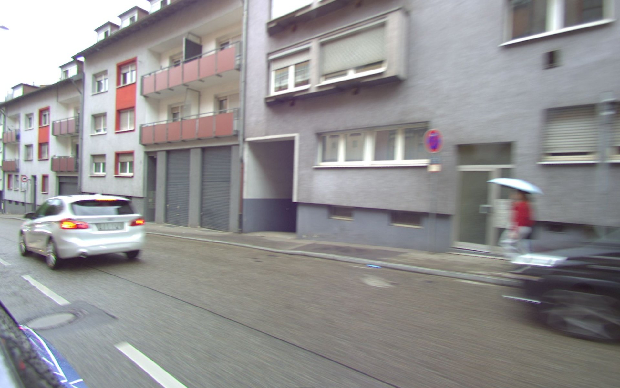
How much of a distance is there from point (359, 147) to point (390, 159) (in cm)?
123

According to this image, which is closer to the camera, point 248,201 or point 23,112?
point 248,201

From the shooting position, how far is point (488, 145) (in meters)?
7.95

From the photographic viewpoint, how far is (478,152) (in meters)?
8.09

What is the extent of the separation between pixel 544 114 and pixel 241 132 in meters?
10.3

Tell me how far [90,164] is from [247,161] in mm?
15673

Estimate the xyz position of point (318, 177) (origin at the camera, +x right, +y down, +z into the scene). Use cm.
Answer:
(46, -52, 1111)

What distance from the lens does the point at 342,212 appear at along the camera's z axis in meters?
10.8

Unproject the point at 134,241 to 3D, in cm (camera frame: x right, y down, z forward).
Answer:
(-353, 96, 667)

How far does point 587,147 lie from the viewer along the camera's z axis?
6762 mm

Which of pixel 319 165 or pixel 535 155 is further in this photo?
pixel 319 165

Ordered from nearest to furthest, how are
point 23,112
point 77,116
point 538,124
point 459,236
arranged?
point 538,124, point 459,236, point 77,116, point 23,112

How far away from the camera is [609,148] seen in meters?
6.38

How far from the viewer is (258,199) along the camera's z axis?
14175 mm

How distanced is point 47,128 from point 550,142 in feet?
111

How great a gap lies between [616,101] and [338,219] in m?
7.17

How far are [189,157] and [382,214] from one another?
11013 millimetres

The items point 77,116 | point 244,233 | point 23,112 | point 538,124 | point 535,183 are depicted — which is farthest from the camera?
point 23,112

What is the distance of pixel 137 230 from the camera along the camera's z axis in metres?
6.79

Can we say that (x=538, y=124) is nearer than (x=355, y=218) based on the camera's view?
Yes

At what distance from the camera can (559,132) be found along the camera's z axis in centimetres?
709

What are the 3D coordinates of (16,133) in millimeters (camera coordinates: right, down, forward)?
(-27368, -5490, 30590)

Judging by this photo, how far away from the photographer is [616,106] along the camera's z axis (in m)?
5.81
